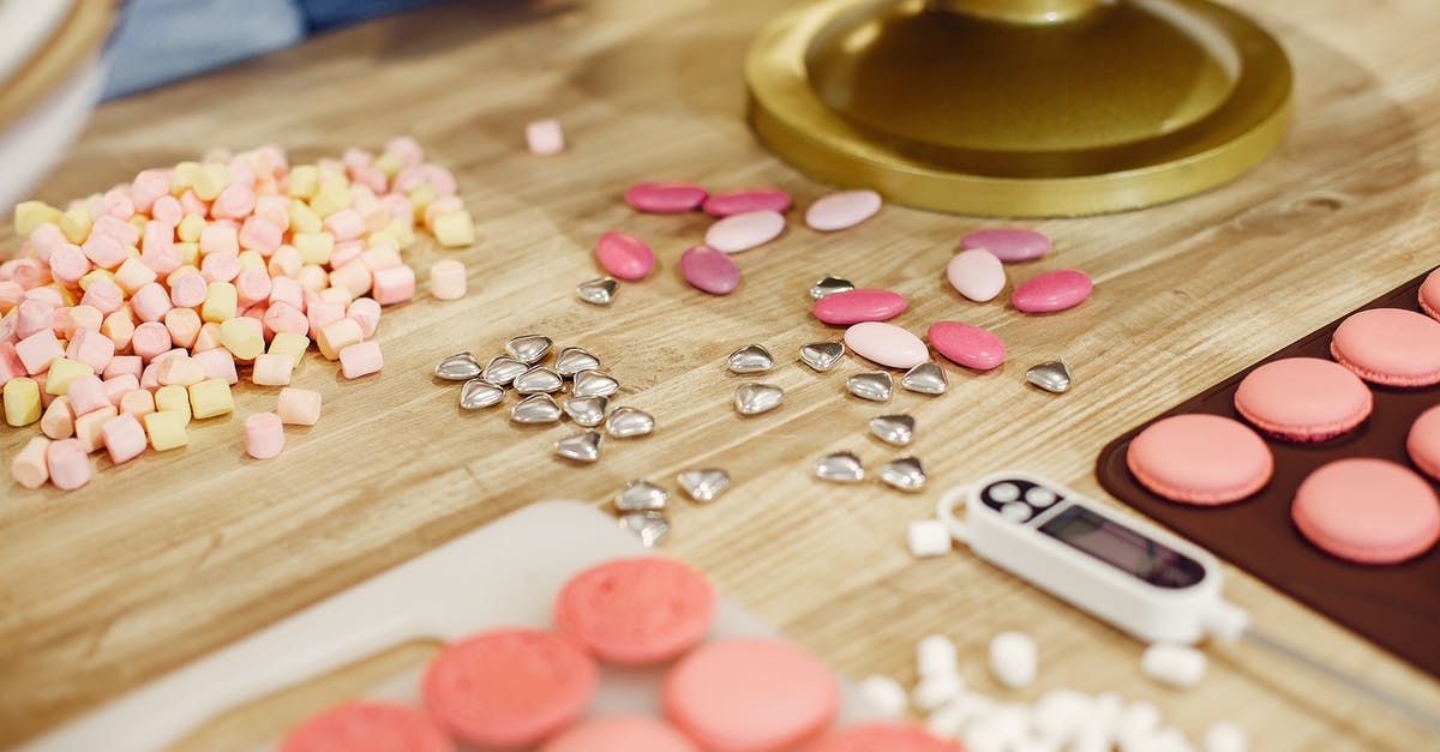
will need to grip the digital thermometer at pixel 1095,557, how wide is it ~1.0 inches.
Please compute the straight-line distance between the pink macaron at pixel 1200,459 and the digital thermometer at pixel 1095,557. ~2.0 inches.
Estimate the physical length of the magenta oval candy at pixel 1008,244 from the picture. ~1.1 inches.
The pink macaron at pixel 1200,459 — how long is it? ~1.5 inches.
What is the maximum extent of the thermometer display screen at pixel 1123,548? ~1.6 inches.
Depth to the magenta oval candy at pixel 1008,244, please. ~26.1 inches.
